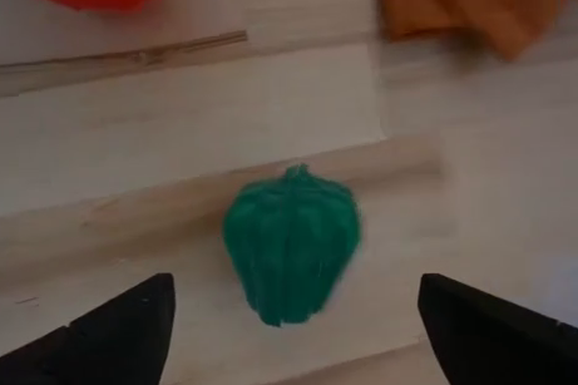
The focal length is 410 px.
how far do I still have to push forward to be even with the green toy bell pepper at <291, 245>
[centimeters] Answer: 2.5 centimeters
